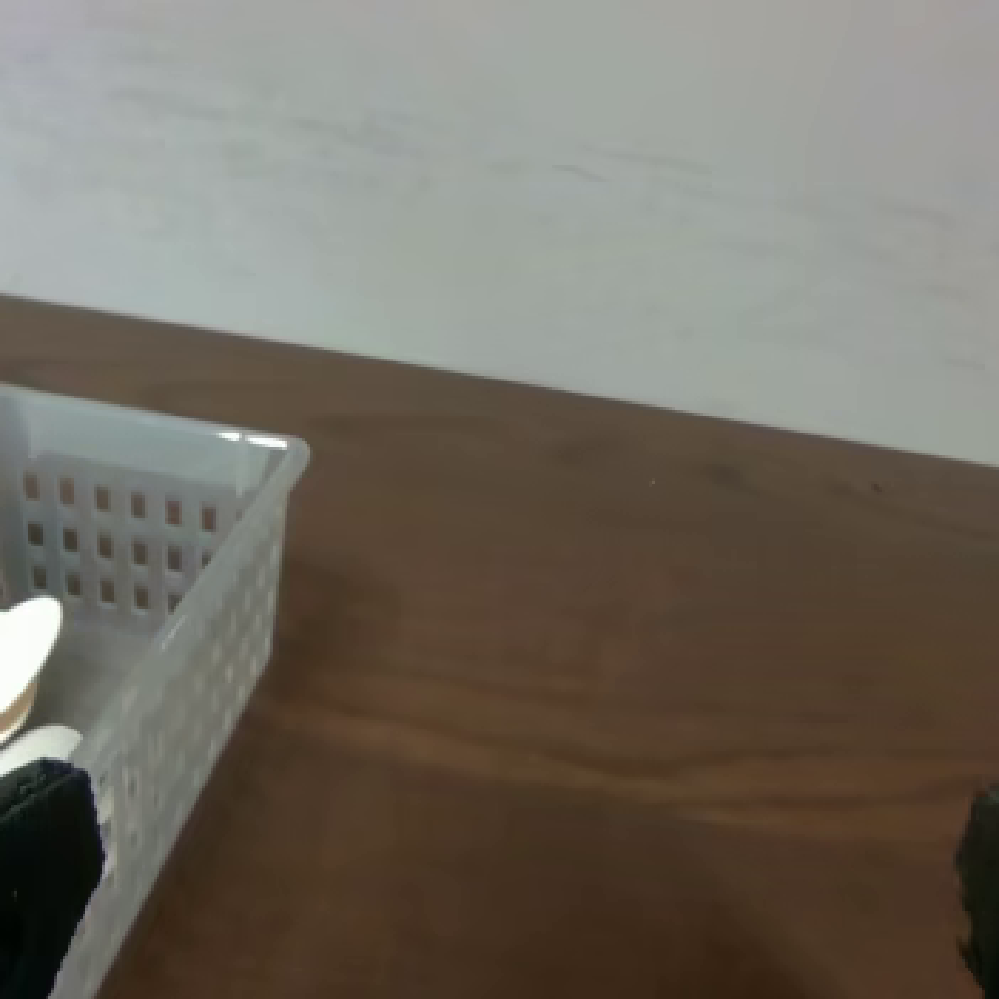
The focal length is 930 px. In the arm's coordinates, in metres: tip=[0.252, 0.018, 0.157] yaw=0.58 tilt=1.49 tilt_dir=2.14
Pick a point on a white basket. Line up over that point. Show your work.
White basket: pixel (109, 508)
Spot straight below the gripper: below the image
Gap right in the image ≈ -0.142 m
Gap up in the image ≈ 0.226 m
Image right, in the arm's axes = (cos(yaw), sin(yaw)) = (cos(0.58), sin(0.58)) = (0.836, 0.548)
Image up, in the arm's axes = (-sin(yaw), cos(yaw)) = (-0.548, 0.836)
Move = gap right × image right + gap up × image up = -0.142 × (0.836, 0.548) + 0.226 × (-0.548, 0.836) = (-0.243, 0.111) m
Target = tip + move = (0.252, 0.018) + (-0.243, 0.111) = (0.009, 0.129) m
Distance to move = √((-0.243)² + 0.111²) = 0.267 m
Lined up before moving (within 0.02 m)? 0.267 ≥ 0.02, so no
